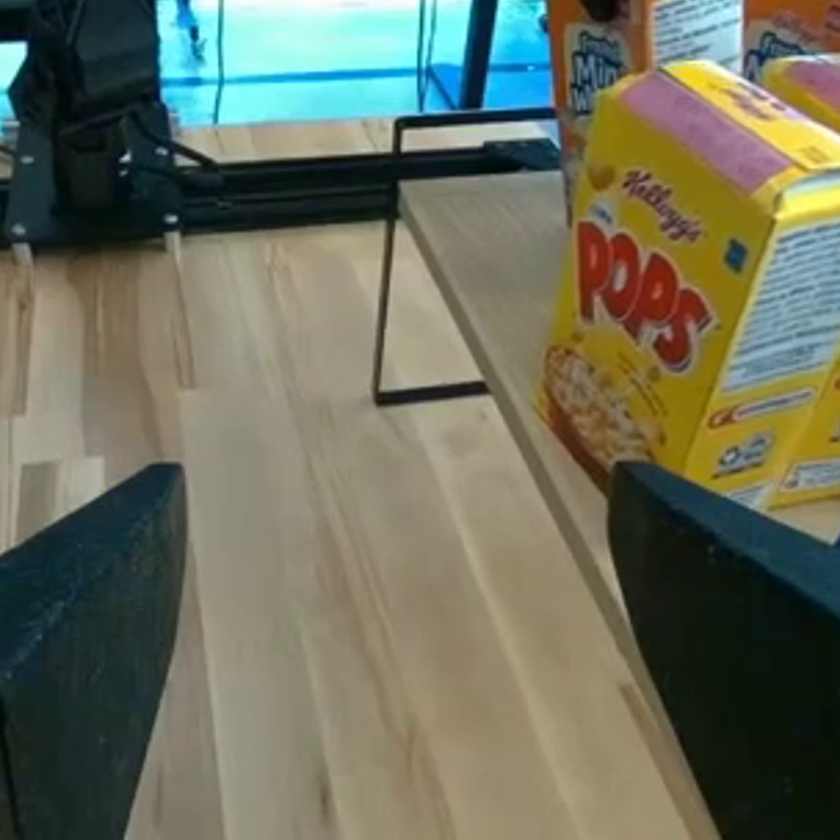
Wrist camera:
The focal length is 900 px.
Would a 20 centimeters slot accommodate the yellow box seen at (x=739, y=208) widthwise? Yes.
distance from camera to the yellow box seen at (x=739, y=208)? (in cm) 21.0
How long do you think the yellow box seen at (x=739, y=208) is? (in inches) 4.8
